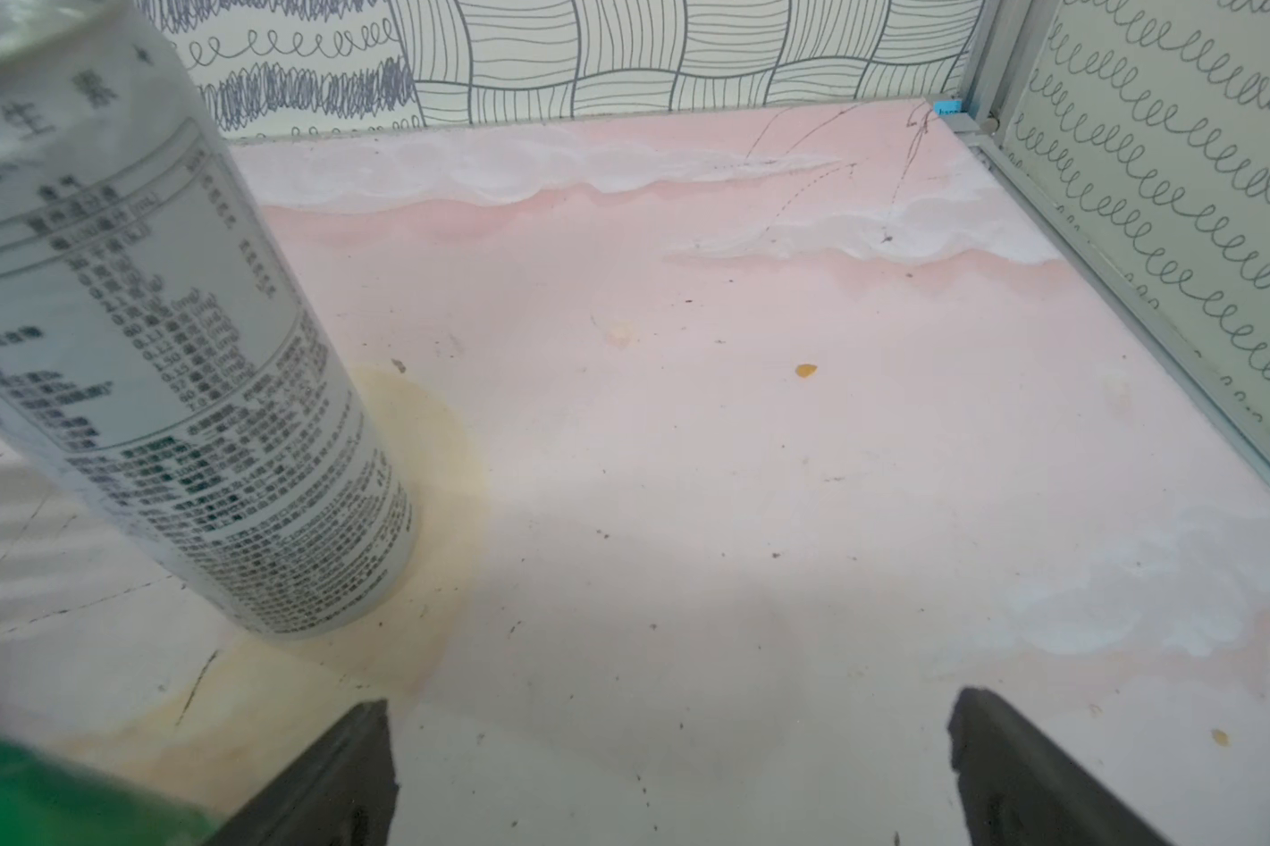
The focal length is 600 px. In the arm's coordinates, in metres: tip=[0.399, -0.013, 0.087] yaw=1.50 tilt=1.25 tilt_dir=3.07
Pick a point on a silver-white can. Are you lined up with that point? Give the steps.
Silver-white can: pixel (46, 247)
Going straight down, the gripper lands at: (668, 833)
Gap right in the picture ≈ -0.090 m
Gap up in the picture ≈ 0.041 m
Picture right, in the arm's axes = (cos(yaw), sin(yaw)) = (cos(1.50), sin(1.50)) = (0.071, 0.997)
Picture up, in the arm's axes = (-sin(yaw), cos(yaw)) = (-0.997, 0.071)
Move = gap right × picture right + gap up × picture up = -0.090 × (0.071, 0.997) + 0.041 × (-0.997, 0.071) = (-0.047, -0.087) m
Goal = tip + move = (0.399, -0.013) + (-0.047, -0.087) = (0.352, -0.100) m
Distance to move = √((-0.047)² + (-0.087)²) = 0.099 m
Lined up (within 0.02 m)? 0.099 ≥ 0.02, so no
